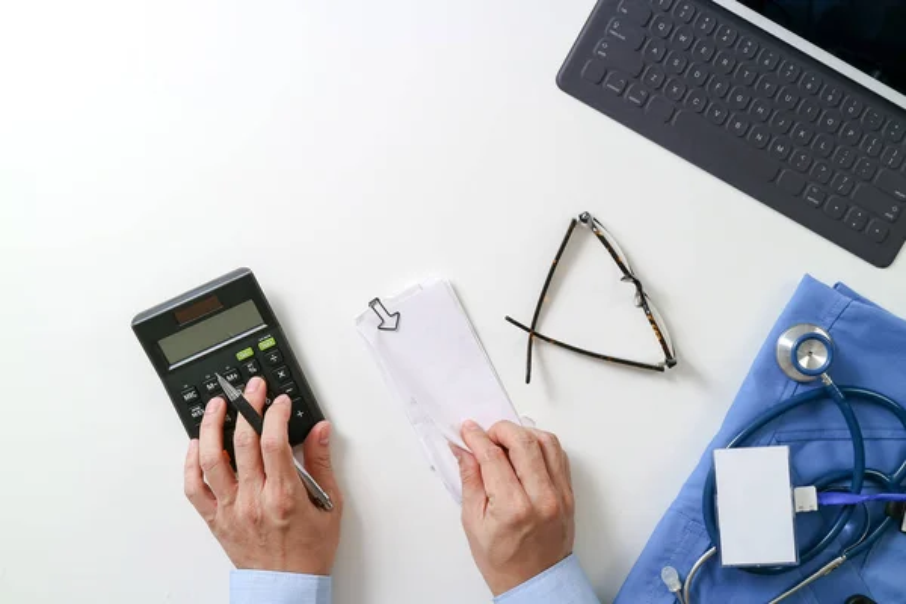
range the spot at column 461, row 33 to the ballpoint pen at column 258, row 428: 0.351 meters
the calculator distance to camera: 0.845 meters
the eyeglasses z-depth: 0.862 meters
the white receipt paper at column 437, row 372 depth: 0.858 meters
the ballpoint pen at column 258, row 428 distance to camera: 0.840 meters
the keyboard key at column 725, row 147 depth value: 0.861 meters
the spot at column 461, row 33 distance from viewpoint: 0.860 meters
measured distance the white receipt paper at column 437, row 372 to the calculator at column 225, row 351: 0.167 meters
